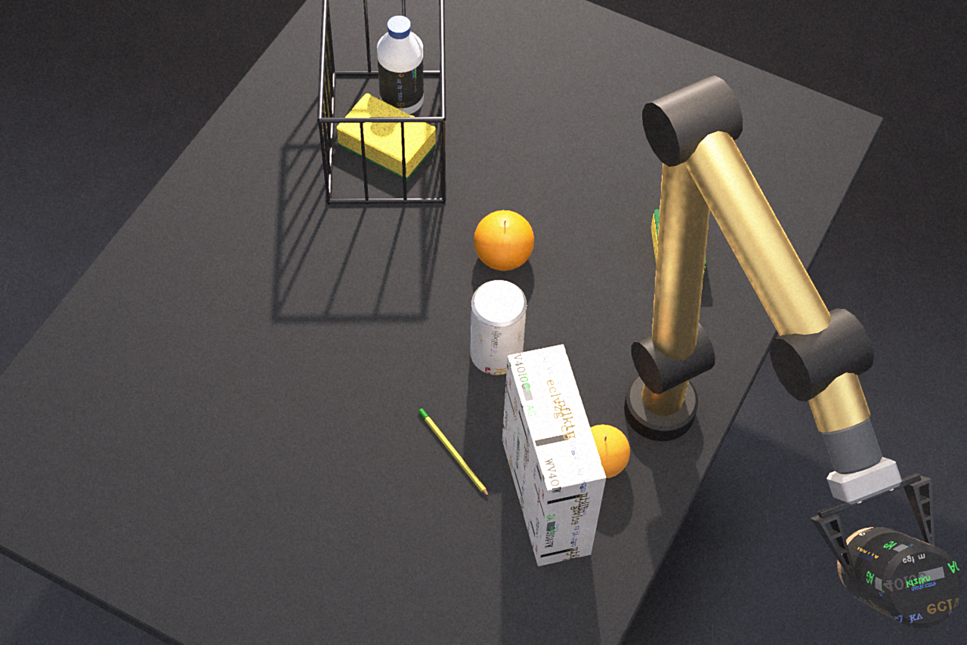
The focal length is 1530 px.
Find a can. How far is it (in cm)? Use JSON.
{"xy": [496, 325], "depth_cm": 180.4}
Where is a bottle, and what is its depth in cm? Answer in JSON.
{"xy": [400, 66], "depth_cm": 204.1}
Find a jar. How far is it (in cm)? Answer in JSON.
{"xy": [902, 577], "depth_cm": 141.7}
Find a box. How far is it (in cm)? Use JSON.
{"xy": [551, 455], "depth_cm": 162.1}
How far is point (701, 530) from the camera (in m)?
2.481
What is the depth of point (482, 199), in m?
2.050
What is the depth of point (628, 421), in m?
1.866
